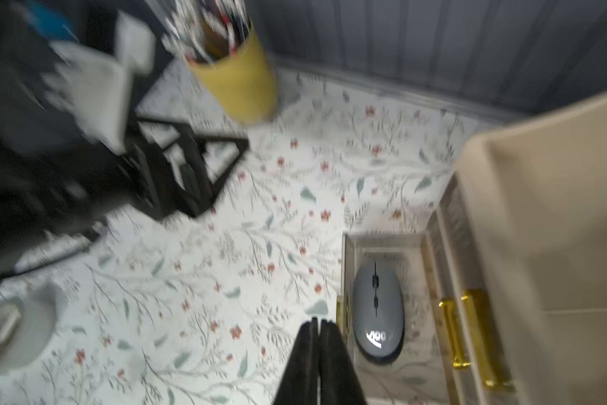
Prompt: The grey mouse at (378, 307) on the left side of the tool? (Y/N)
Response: N

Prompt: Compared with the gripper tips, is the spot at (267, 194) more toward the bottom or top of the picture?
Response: top

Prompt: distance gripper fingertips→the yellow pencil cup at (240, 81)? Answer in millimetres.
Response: 389

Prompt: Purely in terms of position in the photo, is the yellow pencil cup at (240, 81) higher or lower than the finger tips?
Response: higher

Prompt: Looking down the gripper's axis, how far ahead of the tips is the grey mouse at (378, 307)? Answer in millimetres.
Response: 166

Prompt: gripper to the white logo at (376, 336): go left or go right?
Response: right

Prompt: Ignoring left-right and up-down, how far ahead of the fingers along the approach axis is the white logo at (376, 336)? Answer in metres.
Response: 0.14

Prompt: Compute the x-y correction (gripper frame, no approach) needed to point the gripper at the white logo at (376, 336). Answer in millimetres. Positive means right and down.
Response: [60, 199]

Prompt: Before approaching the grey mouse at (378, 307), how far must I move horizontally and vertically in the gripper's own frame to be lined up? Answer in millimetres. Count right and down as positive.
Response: [65, 181]

